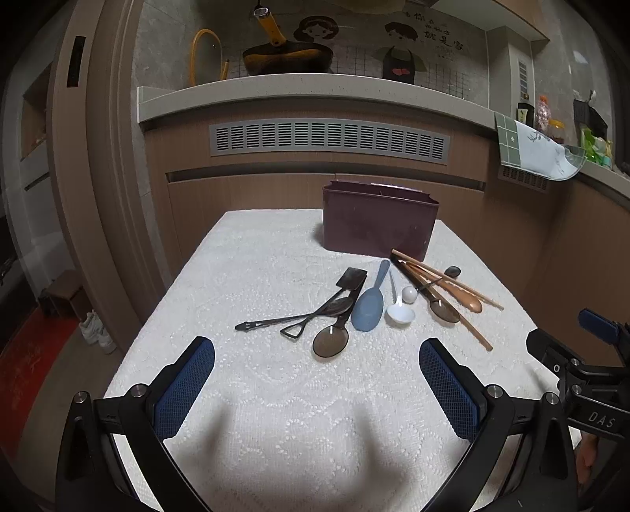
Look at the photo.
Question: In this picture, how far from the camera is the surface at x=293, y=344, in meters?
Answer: It's about 0.237 meters away.

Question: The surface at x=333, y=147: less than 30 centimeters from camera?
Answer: No.

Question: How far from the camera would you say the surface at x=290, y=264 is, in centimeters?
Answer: The camera is 36.5 centimeters from the surface at x=290, y=264.

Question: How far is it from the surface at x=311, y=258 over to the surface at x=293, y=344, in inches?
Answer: Looks like 6.8 inches.

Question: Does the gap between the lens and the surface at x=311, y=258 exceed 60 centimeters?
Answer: No.

